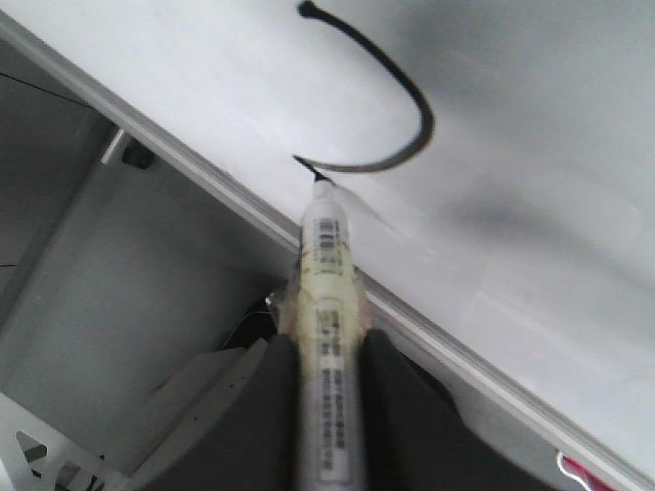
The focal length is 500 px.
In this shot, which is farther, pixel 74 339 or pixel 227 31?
pixel 74 339

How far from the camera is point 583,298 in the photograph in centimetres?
12.1

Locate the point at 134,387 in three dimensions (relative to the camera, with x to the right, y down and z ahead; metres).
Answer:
(-0.467, 0.360, 1.195)

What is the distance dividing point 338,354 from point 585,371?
83mm

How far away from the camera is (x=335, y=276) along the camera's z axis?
125mm

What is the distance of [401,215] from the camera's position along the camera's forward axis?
14.2 cm

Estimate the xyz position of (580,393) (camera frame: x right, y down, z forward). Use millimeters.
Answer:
(77, 49, 157)

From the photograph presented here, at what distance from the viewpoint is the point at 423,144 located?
115mm

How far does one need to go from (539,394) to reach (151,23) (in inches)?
6.80

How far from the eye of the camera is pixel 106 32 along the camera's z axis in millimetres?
166

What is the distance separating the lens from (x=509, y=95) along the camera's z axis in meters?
0.092

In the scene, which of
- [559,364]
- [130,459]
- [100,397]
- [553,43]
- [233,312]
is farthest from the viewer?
[100,397]

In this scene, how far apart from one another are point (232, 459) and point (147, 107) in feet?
0.511

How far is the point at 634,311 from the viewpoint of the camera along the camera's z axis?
11.4 centimetres

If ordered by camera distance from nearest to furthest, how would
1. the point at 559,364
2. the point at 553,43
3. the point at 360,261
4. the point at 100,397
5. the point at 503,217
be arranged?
the point at 553,43 → the point at 503,217 → the point at 559,364 → the point at 360,261 → the point at 100,397

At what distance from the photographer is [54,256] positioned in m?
1.256

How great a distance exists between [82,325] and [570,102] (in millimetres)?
1348

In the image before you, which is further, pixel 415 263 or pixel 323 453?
pixel 415 263

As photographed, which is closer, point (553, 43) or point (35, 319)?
point (553, 43)

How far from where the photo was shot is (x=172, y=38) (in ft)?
0.476

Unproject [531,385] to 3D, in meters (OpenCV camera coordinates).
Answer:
(0.069, 0.052, 0.174)
